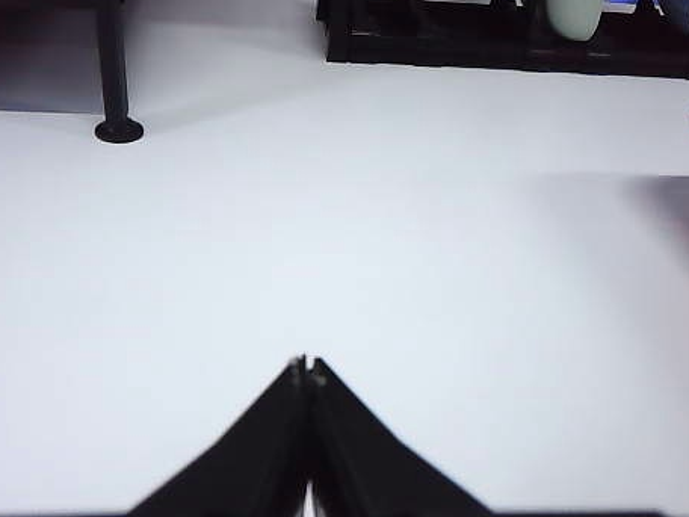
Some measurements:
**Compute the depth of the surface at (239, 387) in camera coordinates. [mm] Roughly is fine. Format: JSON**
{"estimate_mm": 262}

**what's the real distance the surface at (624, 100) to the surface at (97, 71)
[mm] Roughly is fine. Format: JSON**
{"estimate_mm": 392}

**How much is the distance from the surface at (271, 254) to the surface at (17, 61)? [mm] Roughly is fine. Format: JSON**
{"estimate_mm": 283}

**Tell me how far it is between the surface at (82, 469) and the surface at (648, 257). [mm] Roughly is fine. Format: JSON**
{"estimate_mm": 288}

